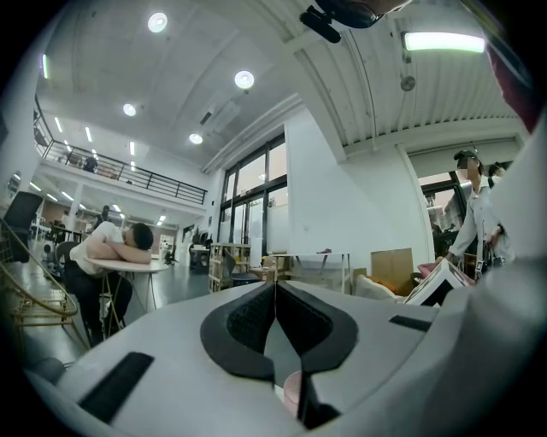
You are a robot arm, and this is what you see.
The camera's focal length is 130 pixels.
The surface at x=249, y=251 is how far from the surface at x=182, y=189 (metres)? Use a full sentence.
The direct distance between the surface at x=182, y=189 and the surface at x=249, y=251 works out to 4.56 metres.
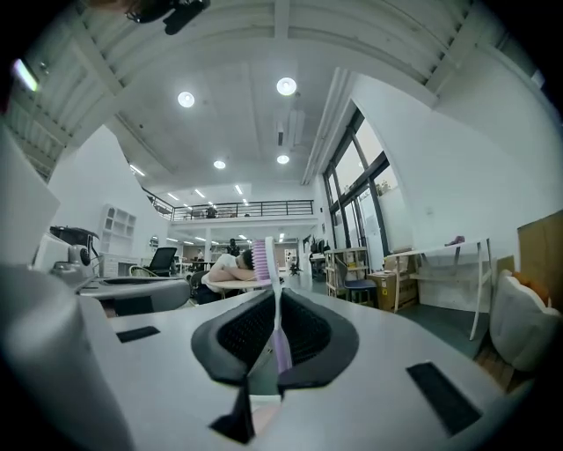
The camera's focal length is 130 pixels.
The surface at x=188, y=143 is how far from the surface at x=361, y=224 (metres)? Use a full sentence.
The direct distance between the surface at x=361, y=224 and the surface at x=188, y=143 works out to 6.94 metres.
